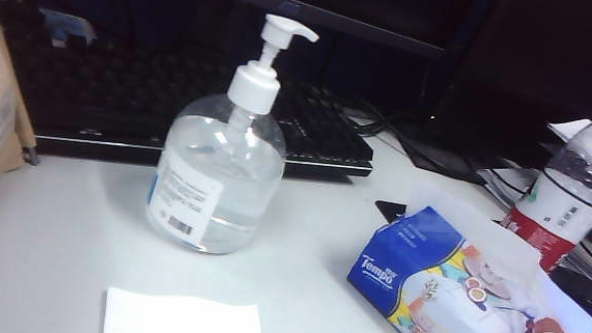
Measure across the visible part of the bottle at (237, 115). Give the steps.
Real size: about 16.4 cm
Edges: (195, 250), (269, 15)
Size in pixels = sqrt((269 - 195)^2 + (250 - 15)^2) = 246 px
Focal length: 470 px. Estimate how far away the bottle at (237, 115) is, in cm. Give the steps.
Depth = focal length * real size / size in pixels = 470 * 16.4 / 246 = 31.3 cm
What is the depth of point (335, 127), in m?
0.526
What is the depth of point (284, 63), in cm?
66.7
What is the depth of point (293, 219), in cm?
43.1
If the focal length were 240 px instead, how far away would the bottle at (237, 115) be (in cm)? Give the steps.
Depth = focal length * real size / size in pixels = 240 * 16.4 / 246 = 16.0 cm
